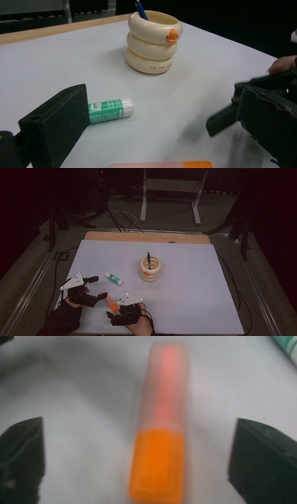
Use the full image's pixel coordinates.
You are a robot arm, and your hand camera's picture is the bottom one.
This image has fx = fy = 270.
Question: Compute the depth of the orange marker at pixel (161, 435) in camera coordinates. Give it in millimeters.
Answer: 146

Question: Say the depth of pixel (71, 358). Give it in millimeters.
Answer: 219

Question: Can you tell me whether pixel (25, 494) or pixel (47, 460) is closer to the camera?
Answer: pixel (25, 494)

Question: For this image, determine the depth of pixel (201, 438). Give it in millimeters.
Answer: 162

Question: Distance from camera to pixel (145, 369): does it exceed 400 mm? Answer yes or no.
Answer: No.

